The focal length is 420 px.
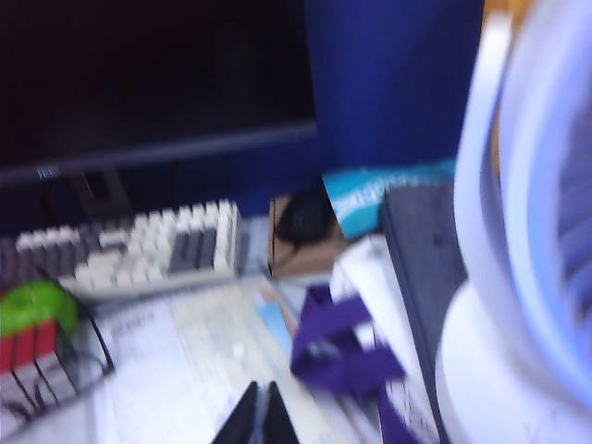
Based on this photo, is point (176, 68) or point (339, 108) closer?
point (176, 68)

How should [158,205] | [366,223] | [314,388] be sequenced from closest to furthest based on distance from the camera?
[314,388] < [366,223] < [158,205]

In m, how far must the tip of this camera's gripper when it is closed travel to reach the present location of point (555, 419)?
0.216

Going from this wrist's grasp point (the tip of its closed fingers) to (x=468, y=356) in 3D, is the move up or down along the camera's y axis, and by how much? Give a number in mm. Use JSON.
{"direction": "down", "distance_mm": 50}

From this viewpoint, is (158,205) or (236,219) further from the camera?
(158,205)

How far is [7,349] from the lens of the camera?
0.407 m

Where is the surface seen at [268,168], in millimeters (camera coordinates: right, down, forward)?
(-50, -79, 639)

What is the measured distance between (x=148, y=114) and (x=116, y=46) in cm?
7.0

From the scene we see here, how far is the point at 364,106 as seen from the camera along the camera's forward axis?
23.55 inches

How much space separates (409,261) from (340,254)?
0.141 m

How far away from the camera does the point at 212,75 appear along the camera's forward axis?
0.437 metres

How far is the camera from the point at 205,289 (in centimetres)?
52.2

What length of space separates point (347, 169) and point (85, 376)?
0.432 metres

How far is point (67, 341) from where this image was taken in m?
0.443

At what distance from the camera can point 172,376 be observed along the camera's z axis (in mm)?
411

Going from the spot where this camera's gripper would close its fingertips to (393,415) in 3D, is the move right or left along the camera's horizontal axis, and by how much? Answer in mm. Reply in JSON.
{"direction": "right", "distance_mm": 77}

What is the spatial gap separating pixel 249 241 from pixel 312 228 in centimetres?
11.6

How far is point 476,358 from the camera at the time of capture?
0.268 meters

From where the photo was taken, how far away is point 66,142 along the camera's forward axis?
46.0 centimetres

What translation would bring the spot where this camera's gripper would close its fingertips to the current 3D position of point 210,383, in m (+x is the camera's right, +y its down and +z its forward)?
(-0.076, 0.116, 0.300)

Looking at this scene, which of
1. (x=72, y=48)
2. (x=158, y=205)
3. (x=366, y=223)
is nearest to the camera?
(x=72, y=48)

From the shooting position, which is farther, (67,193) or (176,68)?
(67,193)

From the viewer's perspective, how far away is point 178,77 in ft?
1.426

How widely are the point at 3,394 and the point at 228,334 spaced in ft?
0.693

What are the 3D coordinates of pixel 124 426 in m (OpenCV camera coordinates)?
(-0.156, 0.182, 0.372)

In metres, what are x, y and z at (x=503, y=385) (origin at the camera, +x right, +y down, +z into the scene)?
(0.121, 0.098, 0.253)

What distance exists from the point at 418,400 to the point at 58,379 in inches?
13.19
